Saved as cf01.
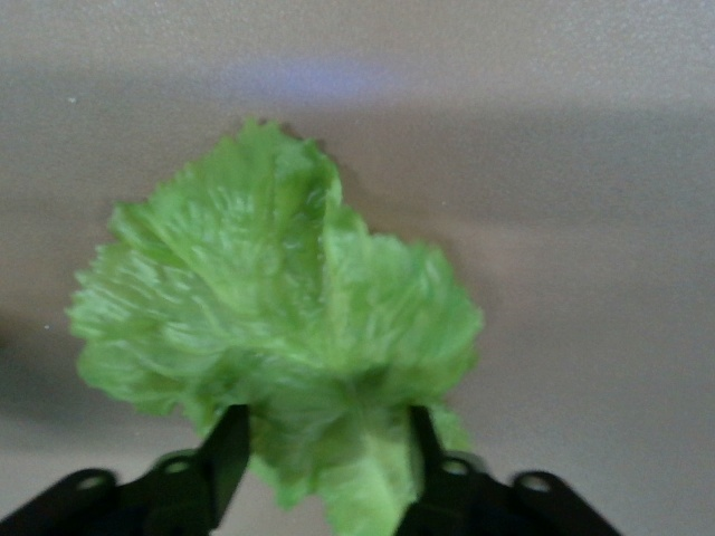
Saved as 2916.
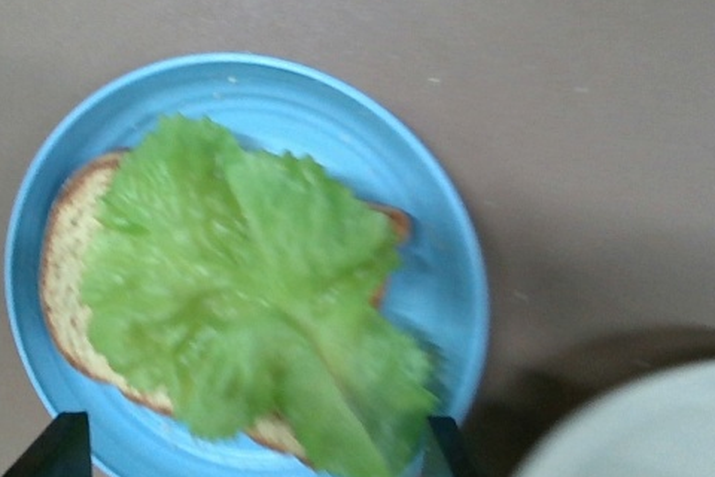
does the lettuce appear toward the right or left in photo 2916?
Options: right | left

left

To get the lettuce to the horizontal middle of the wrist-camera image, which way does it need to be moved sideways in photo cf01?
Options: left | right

right

